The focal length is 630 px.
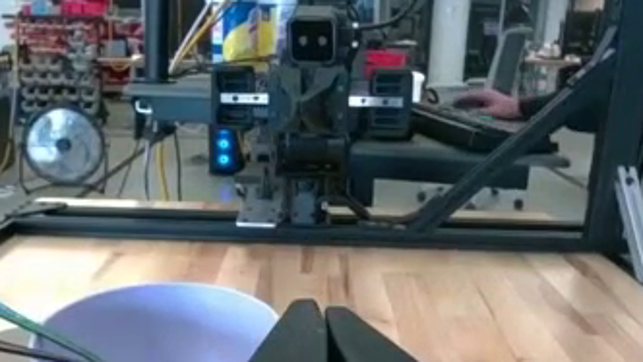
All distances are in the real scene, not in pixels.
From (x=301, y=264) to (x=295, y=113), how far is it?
132mm

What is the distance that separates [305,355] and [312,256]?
0.451 m

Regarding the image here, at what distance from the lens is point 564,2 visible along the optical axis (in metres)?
3.390

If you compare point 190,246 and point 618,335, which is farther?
point 190,246

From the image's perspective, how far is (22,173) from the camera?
3162 millimetres

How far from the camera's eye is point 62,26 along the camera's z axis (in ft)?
10.413

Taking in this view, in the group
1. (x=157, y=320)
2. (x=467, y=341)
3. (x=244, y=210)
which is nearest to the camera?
(x=157, y=320)

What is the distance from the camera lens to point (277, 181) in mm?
586

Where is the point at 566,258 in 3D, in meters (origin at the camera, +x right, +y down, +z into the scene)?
(0.205, 0.066, 0.542)

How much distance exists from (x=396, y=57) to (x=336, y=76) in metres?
0.084

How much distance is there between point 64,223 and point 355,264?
28.0cm

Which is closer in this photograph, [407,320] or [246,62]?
[407,320]

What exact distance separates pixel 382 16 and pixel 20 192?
2.890 meters

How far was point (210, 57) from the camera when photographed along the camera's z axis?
0.594 m

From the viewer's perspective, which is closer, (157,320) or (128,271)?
(157,320)

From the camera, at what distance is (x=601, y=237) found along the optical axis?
0.583 meters

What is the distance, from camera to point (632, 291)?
1.611ft

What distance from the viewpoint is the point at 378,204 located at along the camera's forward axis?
0.658m

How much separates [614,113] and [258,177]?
1.056ft

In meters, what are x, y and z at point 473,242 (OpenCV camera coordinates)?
(0.134, 0.056, 0.570)

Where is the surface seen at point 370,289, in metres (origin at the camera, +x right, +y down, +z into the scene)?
(0.037, 0.084, 0.483)

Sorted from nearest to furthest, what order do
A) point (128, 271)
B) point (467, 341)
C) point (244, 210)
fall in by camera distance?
point (467, 341) → point (128, 271) → point (244, 210)

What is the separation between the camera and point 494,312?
453 mm
